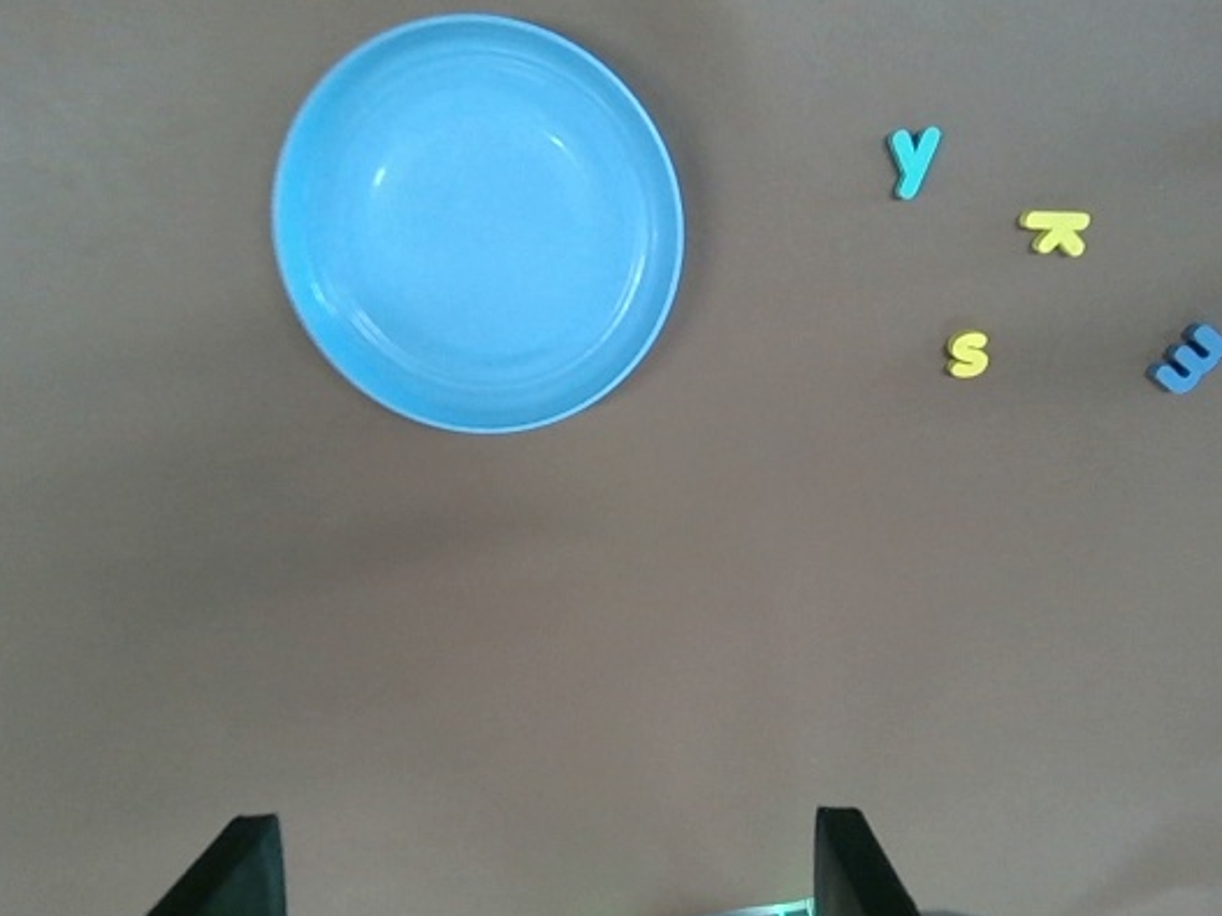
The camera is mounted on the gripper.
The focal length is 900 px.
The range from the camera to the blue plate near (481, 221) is 45.1 cm.
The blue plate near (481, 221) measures 19.8 cm across.
